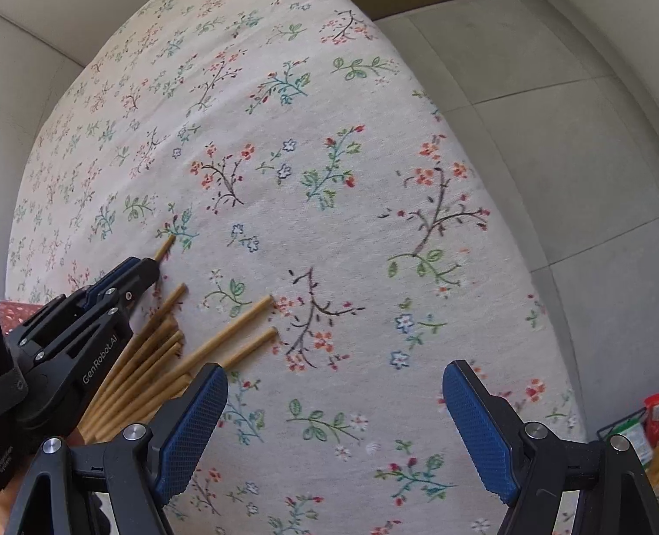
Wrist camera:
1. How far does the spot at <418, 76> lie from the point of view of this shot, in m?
0.506 meters
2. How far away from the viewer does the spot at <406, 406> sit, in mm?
146 millimeters
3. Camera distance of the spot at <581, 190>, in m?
0.389 meters
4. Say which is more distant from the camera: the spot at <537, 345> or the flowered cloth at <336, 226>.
the flowered cloth at <336, 226>
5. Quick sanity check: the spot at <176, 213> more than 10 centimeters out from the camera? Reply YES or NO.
YES
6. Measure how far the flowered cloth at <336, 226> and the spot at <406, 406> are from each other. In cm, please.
9.9 centimeters
